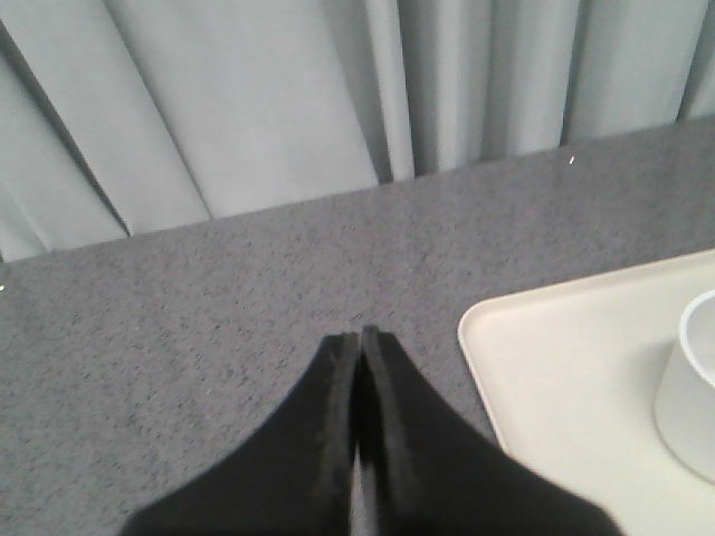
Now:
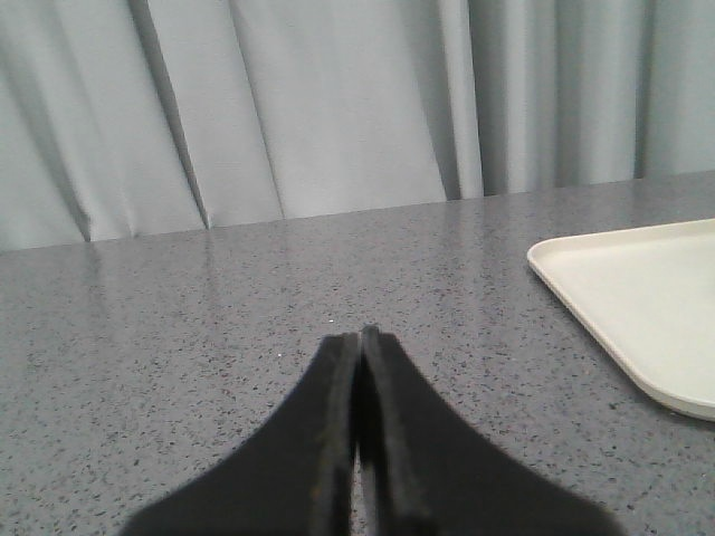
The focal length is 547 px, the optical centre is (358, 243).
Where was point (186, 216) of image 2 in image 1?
[102, 225]
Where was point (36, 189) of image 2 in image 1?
out of view
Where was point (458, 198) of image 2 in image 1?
[389, 179]
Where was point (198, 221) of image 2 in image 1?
[117, 230]
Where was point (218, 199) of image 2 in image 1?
[135, 207]
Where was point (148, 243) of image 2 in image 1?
[67, 265]
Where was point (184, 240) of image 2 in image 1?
[107, 260]
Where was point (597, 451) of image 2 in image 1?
out of view
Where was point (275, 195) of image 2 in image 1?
[197, 196]
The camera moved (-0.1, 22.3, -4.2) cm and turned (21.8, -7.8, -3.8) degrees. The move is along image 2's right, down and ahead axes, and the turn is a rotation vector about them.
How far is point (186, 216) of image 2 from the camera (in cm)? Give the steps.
In image 1: (102, 225)
Lens distortion: small
With the camera's turn undone = (102, 225) rotated by (-21.8, 7.8, 3.8) degrees = (172, 421)
Disparity in y = 421 − 216 = 205 px
Pixels from centre = 421 − 243 = 178 px
Depth = (focal length × move down − pixels from centre × move ahead) / disparity = (547 × 22.3 − 178 × (-4.2)) / 205 = (12198.1 − (-747.6)) / 205 = 12945.7 / 205 = 63.1 cm
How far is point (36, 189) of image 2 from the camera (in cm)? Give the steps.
In image 1: out of view, so can't triangulate
Depth by eye ≈ 62.2 cm
